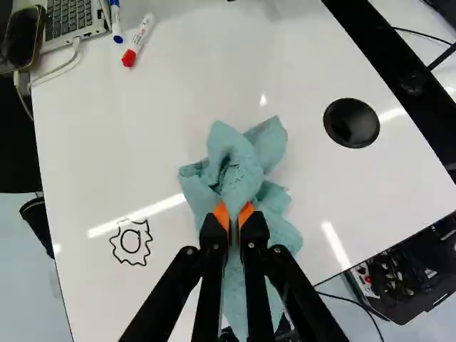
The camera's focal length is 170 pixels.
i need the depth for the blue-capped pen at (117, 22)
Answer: ~32.3 cm.
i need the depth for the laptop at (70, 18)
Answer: ~33.2 cm.
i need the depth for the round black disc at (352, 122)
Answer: ~27.4 cm.
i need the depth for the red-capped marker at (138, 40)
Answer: ~31.1 cm.
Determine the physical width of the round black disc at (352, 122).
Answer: ~9.1 cm.
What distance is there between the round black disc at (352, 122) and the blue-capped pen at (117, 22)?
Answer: ~47.5 cm.
